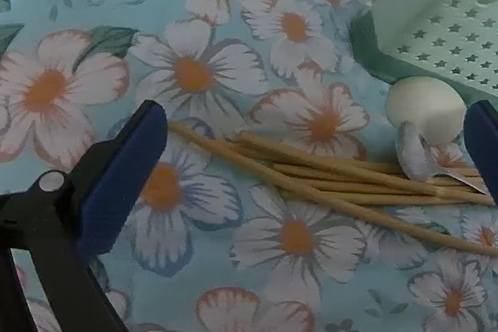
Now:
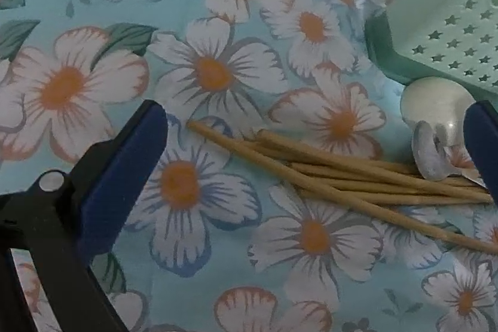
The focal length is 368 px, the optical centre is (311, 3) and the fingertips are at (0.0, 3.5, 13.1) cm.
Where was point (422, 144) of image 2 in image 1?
[406, 144]
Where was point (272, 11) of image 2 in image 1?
[253, 12]
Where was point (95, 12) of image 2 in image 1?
[77, 15]
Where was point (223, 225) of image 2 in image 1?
[205, 225]
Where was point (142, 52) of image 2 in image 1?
[123, 55]
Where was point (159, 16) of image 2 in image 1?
[140, 18]
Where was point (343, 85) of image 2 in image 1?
[325, 85]
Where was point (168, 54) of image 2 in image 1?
[149, 56]
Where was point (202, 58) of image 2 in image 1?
[182, 60]
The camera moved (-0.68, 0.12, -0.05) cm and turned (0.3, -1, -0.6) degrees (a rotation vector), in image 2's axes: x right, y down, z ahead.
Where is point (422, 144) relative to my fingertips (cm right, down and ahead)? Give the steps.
Match in image 1: (406, 144)
Lens distortion: too large to triangulate
Depth ≈ 19.3 cm
Right of the camera ≈ 6.4 cm
Down from the camera ≈ 8.1 cm
Offset = (right, down, depth) - fingertips = (6.4, 8.1, 19.3) - (0.0, 3.5, 13.1) = (6.4, 4.6, 6.2) cm
Would closing now pinch that exact spot? no
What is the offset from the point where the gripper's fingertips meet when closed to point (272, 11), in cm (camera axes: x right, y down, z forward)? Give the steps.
Match in image 1: (253, 12)
Lens distortion: small
With the camera's turn undone = (253, 12) rotated by (-0.3, 1, 0.6) degrees = (259, 13)
Parallax in x = 259 - 272 = -13 px
Pixels from centre = 259 - 311 = -52 px
Depth = (focal length * move right - pixels from centre * move ahead) / parallax = (368 * (-0.68) - (-52) * (-0.05)) / (-13) = (-250.24 - 2.6) / (-13) = -252.84 / (-13) = 19.4 cm
Right of the camera = (x - centre x) * depth / focal length = (272 - 311) * 19.4 / 368 = -2.1 cm
Down from the camera = (y - centre y) * depth / focal length = (11 - 3) * 19.4 / 368 = 0.4 cm
Offset = (right, down, depth) - fingertips = (-2.1, 0.4, 19.4) - (0.0, 3.5, 13.1) = (-2.1, -3.1, 6.3) cm
Would closing now pinch that exact spot? no
